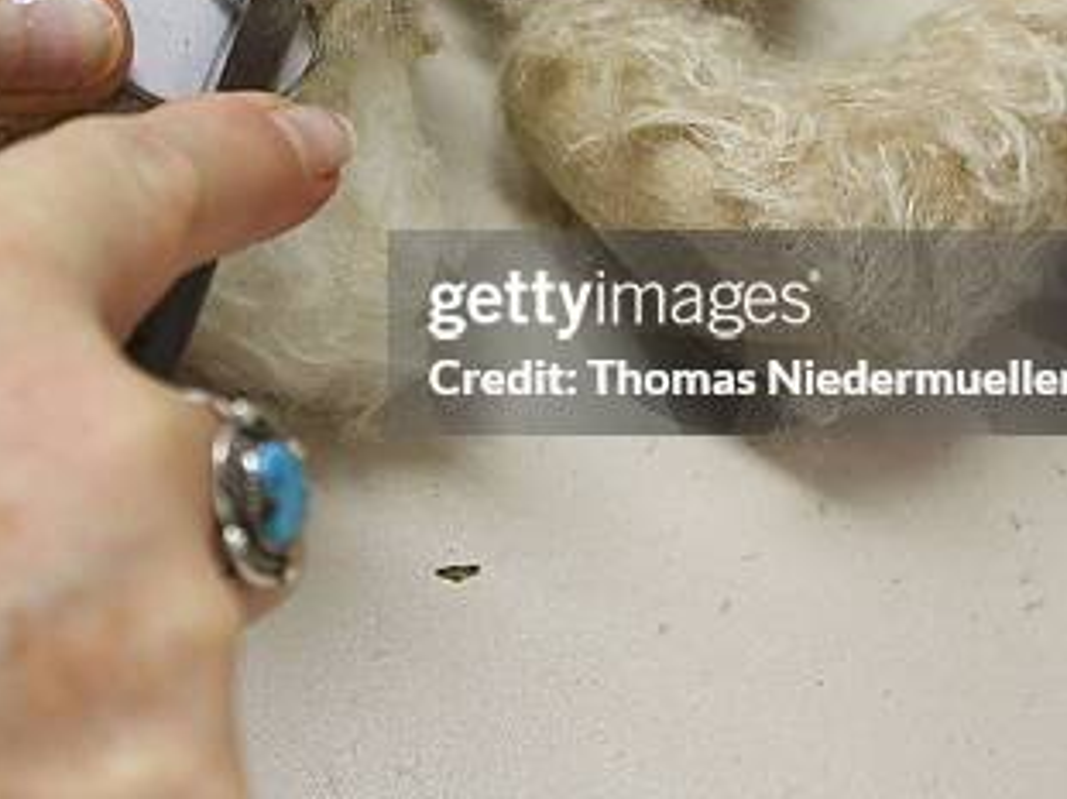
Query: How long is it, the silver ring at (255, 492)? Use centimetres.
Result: Roughly 2.1 centimetres
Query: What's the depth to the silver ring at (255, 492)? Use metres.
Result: Roughly 0.339 metres
